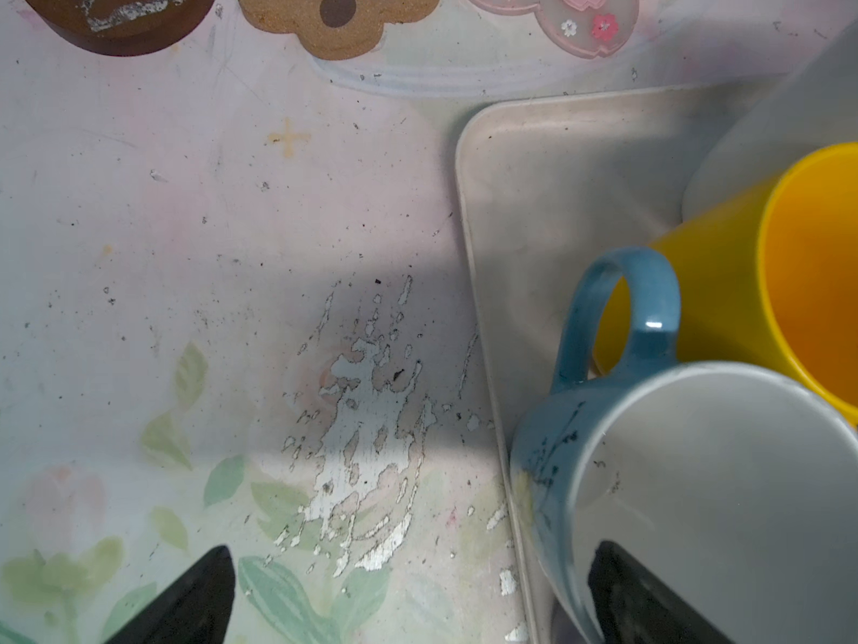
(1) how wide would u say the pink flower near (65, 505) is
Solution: 3.6 cm
